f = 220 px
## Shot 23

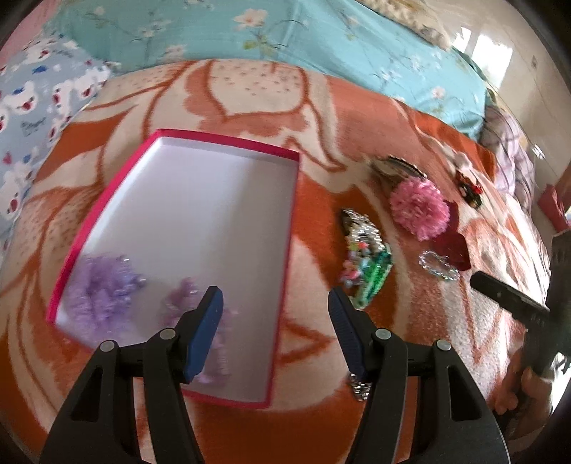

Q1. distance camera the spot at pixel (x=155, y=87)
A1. Somewhere near 31.6 centimetres.

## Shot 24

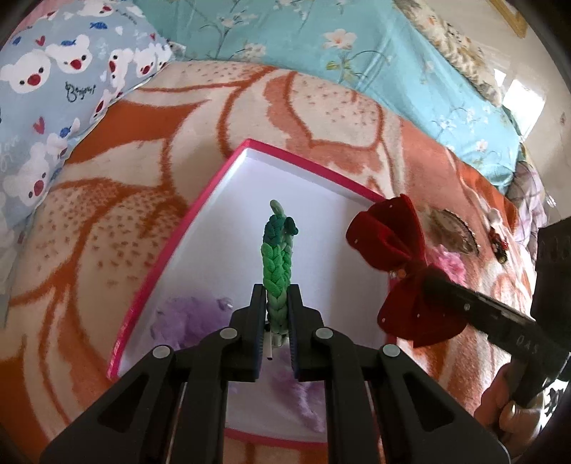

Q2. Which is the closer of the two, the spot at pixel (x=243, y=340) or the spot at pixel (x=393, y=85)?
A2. It looks like the spot at pixel (x=243, y=340) is nearer.

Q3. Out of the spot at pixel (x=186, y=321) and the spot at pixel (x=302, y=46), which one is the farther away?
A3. The spot at pixel (x=302, y=46) is more distant.

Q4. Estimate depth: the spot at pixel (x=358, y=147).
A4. About 35.2 centimetres from the camera.

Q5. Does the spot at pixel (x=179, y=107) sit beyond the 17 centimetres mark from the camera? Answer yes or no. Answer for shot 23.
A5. Yes

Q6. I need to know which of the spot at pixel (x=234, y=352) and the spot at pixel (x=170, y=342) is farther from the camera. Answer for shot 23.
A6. The spot at pixel (x=234, y=352).

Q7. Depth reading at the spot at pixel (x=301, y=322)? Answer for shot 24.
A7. That's 8.5 centimetres.

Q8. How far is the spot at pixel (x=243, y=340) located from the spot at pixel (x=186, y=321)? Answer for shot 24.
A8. Around 7.1 centimetres, point to point.

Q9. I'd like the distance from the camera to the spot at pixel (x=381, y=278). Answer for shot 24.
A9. Maybe 22.5 centimetres.

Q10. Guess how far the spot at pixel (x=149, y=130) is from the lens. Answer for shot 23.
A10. Close to 28.5 centimetres.

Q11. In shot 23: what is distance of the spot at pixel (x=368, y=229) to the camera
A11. 26.4 centimetres, roughly.

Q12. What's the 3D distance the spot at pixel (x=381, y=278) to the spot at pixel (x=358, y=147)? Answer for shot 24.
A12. Roughly 24.3 centimetres.

